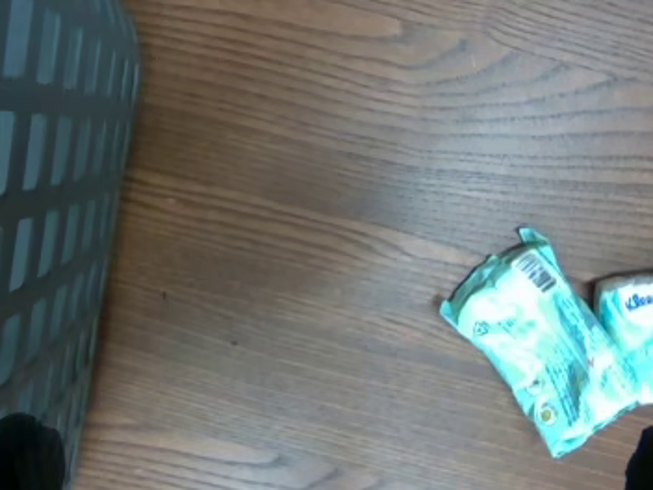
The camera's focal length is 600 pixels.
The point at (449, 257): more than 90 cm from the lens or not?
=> No
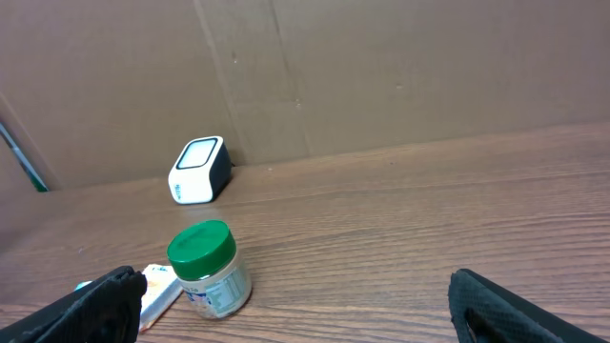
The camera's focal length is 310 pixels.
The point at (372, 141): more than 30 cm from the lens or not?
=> Yes
